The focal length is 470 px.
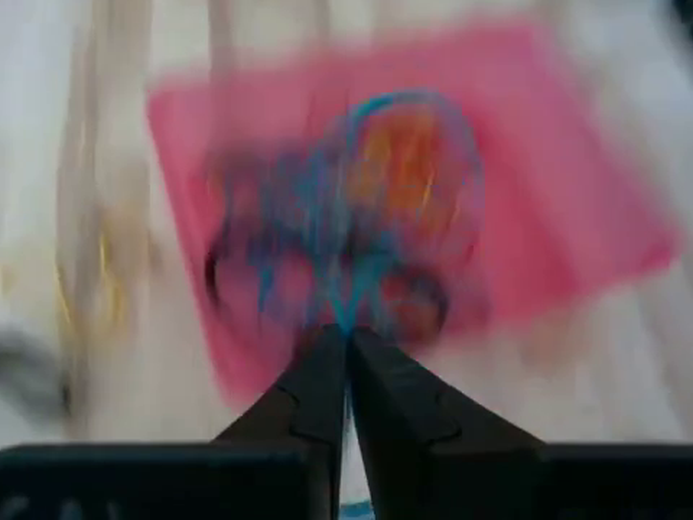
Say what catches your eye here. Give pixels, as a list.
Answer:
- blue rubber band [381,103]

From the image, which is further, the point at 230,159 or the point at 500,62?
the point at 500,62

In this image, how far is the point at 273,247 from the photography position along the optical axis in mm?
290

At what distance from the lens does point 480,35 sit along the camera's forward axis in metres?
0.397

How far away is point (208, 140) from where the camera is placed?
12.21 inches

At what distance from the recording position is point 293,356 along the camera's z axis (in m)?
0.267

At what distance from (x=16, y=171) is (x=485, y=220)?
0.310 m

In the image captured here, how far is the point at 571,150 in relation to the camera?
0.364 metres

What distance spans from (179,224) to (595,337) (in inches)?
10.67

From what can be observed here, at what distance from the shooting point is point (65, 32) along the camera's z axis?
32.8 cm

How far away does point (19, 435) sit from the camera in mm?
225

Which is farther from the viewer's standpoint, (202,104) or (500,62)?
(500,62)

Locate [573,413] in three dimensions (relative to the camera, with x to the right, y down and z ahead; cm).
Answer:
(13.3, 9.1, 28.5)

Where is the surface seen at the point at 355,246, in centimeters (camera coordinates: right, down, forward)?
(0.5, -0.9, 29.8)

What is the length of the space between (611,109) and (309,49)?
243mm

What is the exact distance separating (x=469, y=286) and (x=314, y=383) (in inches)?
9.62

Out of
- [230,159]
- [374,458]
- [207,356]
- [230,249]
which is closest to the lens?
[374,458]

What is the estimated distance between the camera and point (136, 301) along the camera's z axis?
26.3 centimetres
